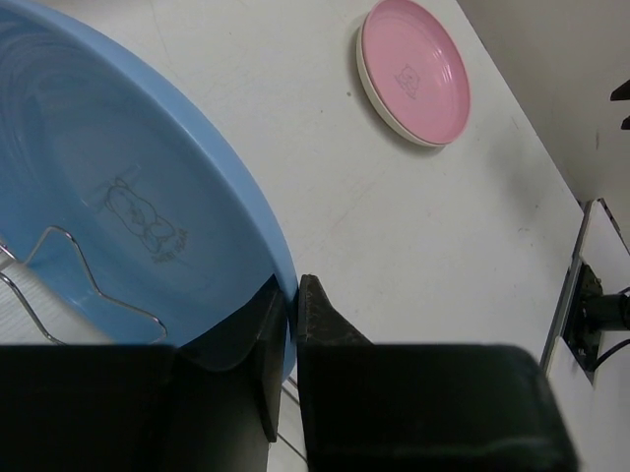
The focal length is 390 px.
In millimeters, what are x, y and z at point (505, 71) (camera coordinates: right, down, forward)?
(409, -349, 791)

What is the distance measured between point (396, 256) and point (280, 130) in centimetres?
19.3

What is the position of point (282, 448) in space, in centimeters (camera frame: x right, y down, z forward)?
(-2.1, 17.5, 32.1)

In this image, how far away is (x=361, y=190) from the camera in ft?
1.44

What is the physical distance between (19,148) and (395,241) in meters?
0.37

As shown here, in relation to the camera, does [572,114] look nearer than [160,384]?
No

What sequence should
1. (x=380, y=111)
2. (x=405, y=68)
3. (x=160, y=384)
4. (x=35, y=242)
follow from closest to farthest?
(x=160, y=384) < (x=35, y=242) < (x=380, y=111) < (x=405, y=68)

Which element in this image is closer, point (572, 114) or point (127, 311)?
point (127, 311)

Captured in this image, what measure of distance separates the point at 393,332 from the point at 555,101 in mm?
660

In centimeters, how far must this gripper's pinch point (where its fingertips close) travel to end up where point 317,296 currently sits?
3.5

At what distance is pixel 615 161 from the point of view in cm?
77.7

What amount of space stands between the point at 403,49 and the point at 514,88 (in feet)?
1.32

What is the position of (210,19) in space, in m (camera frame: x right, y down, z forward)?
(-0.095, -0.215, 0.372)

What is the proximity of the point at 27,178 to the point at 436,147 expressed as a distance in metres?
0.45

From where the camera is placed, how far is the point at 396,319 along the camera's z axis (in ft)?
1.40

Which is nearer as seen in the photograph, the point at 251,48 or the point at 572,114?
the point at 251,48

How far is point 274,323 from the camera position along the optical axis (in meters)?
0.10

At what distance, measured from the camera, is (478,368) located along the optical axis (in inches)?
1.25

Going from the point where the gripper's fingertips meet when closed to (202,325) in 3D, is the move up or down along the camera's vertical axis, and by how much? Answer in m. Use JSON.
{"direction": "down", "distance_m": 0.027}

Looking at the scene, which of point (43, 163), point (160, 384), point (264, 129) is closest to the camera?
point (160, 384)

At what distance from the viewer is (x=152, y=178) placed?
158 mm

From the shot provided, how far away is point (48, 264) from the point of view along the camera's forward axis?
21.8cm

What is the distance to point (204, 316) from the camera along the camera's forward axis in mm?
190

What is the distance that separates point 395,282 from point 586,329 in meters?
0.45

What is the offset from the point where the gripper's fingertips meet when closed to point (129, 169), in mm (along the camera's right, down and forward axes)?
(-69, -46, 10)

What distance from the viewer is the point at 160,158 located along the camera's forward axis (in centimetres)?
14.9

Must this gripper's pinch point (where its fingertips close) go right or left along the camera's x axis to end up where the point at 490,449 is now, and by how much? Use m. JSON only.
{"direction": "right", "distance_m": 0.019}
